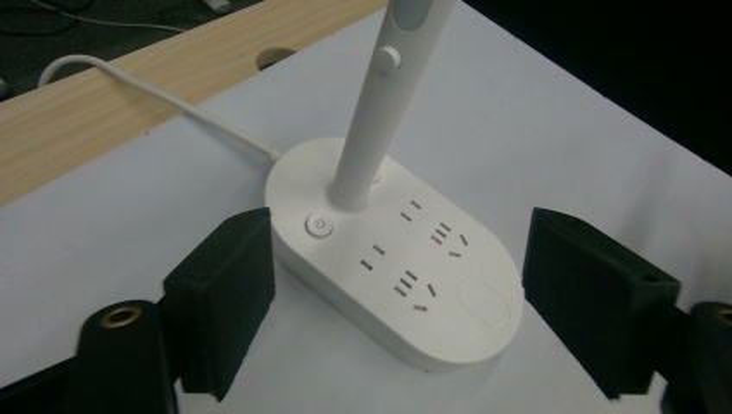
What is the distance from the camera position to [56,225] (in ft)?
0.705

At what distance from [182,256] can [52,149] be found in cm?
13.4

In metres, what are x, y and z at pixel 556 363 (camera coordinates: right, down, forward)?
(0.127, 0.104, 0.248)

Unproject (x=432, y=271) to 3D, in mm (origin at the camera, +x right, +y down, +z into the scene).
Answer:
(40, 39, 225)

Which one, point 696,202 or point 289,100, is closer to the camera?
point 289,100

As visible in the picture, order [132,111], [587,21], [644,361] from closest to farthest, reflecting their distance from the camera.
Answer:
[644,361]
[132,111]
[587,21]

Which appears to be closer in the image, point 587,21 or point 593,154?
point 593,154

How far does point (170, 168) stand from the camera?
0.251 meters

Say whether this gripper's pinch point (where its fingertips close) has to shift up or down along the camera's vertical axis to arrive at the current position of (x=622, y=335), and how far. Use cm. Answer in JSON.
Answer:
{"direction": "down", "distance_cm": 1.6}

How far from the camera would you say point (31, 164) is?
25.0 cm

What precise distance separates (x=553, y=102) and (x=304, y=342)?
1.169ft

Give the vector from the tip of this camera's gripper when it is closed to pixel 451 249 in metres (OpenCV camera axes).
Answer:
(0.044, 0.019, 0.123)

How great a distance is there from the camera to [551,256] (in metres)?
0.088

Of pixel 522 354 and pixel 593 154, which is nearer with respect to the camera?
pixel 522 354

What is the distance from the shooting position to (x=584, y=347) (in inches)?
3.09

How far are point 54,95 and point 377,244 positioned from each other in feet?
0.887

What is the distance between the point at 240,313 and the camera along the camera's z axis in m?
0.078

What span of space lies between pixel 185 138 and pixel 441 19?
0.206 metres

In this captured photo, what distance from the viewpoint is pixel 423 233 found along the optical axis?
23.7 centimetres

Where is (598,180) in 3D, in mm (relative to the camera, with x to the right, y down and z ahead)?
(220, -26, 354)

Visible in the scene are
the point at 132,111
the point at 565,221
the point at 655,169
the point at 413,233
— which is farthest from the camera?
the point at 655,169

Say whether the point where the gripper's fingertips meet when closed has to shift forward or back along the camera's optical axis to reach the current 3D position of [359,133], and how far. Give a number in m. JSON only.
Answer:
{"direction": "forward", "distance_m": 0.064}

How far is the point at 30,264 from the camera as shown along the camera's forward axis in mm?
201

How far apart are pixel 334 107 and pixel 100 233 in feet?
0.626

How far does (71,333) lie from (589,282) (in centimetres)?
23.2

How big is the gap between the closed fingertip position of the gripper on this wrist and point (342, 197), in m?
0.111

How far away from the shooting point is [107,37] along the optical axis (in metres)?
1.197
